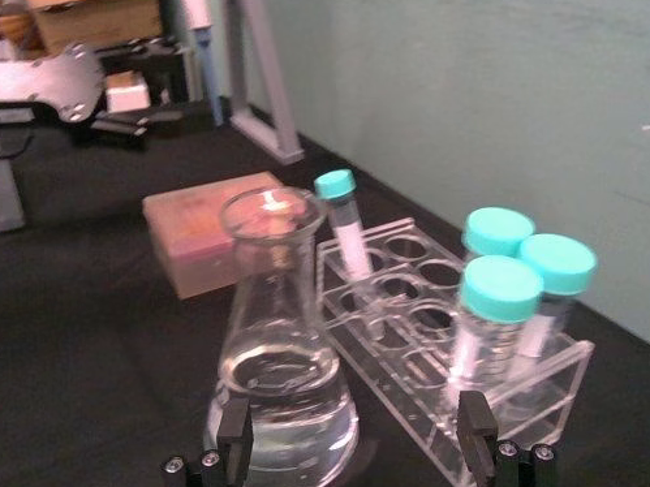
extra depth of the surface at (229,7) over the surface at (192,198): 175 mm
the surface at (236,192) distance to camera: 451 mm
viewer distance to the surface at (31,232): 484 mm
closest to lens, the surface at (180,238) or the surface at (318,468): the surface at (318,468)
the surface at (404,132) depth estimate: 941 mm
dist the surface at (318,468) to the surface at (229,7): 540 mm
